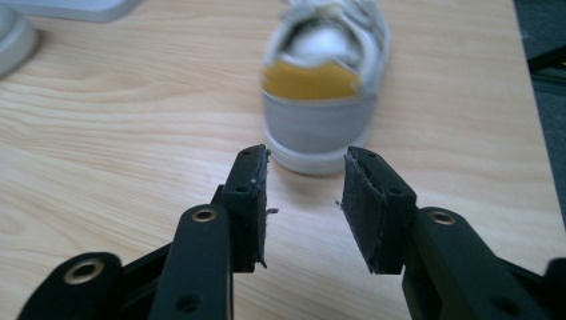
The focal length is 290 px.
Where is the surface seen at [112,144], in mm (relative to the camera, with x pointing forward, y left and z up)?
(195, 115, 10)

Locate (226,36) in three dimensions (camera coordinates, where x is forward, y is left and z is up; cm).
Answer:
(25.6, 5.0, 10.9)

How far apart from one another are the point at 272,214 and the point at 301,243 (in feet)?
0.071

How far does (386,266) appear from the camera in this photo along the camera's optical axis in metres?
0.079

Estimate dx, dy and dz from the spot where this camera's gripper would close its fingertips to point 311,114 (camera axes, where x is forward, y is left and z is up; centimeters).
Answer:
(1.9, -0.4, 2.7)

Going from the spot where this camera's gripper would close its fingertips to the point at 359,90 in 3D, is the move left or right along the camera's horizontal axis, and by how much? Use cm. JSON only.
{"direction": "right", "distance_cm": 2.5}

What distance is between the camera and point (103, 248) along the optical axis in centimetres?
15.3

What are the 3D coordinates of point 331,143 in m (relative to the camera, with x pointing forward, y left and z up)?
(0.144, -0.024, 0.008)

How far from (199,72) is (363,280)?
0.623 ft

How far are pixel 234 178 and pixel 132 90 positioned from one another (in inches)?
7.33

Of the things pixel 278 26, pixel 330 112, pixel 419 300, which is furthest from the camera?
pixel 278 26

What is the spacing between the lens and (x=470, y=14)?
24.8 centimetres

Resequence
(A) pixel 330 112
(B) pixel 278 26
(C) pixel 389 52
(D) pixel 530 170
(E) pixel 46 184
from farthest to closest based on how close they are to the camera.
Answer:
(B) pixel 278 26 > (C) pixel 389 52 > (E) pixel 46 184 > (D) pixel 530 170 > (A) pixel 330 112

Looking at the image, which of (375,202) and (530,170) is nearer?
(375,202)

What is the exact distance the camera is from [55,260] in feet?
0.498

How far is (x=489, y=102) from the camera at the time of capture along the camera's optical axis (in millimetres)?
190

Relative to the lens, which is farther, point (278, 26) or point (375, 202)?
point (278, 26)

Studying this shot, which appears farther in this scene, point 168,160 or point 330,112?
point 168,160

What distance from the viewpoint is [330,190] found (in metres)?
0.162

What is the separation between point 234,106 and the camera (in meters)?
0.206

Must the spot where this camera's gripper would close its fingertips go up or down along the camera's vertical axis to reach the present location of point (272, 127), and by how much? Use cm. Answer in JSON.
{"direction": "up", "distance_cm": 2.3}

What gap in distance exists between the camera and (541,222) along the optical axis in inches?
5.63

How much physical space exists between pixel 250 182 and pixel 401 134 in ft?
0.432

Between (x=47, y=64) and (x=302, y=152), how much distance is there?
0.846 ft

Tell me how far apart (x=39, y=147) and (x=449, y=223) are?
0.248 metres

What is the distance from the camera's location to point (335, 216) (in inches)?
6.02

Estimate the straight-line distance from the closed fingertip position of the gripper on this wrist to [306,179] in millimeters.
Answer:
55
